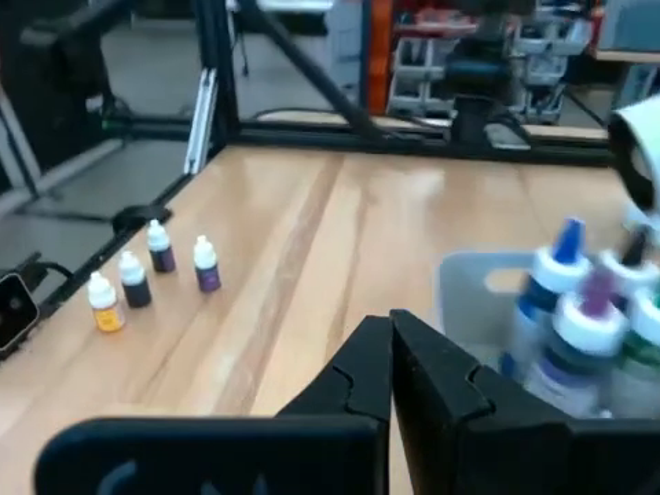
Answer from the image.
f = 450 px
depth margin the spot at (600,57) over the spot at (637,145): 143.7 cm
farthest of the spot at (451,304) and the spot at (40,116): the spot at (40,116)
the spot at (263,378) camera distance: 30.3 cm
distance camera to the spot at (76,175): 247.4 cm
